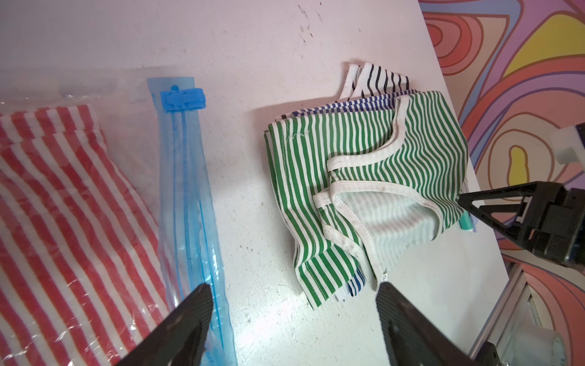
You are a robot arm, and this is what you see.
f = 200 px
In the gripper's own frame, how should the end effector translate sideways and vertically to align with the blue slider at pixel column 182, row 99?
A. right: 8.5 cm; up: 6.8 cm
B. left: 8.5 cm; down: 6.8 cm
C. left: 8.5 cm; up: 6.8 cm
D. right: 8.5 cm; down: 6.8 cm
C.
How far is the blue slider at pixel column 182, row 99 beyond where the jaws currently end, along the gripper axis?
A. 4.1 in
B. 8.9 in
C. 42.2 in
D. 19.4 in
A.
